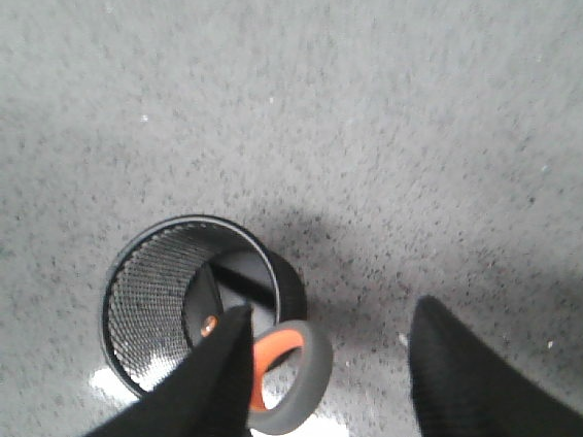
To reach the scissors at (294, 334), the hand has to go left.
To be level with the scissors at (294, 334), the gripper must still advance 4 centimeters.
